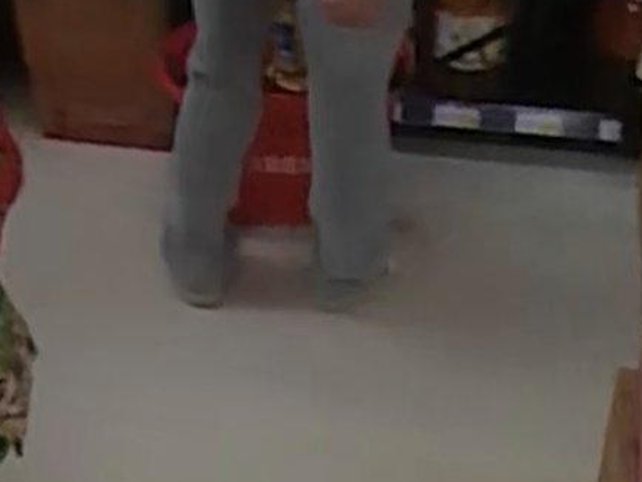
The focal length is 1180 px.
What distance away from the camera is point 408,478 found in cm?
179.0

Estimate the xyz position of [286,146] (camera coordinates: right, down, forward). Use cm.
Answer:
(-5.6, -15.0, 187.8)

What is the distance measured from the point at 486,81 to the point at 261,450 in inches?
29.33

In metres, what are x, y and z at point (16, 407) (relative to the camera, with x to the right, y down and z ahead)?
(-0.328, 0.180, 1.250)

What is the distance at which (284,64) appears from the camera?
1724mm

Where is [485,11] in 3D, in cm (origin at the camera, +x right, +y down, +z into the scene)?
(27.8, -39.1, 203.2)

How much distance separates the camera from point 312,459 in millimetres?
1864

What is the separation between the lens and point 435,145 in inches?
80.73

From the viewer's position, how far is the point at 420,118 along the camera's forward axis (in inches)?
78.51

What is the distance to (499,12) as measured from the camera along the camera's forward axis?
203.8 centimetres

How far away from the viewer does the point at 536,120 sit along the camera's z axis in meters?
2.047

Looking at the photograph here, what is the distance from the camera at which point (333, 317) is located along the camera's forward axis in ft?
6.024

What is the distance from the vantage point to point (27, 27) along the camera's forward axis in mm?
2007

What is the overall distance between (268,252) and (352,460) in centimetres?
35.2
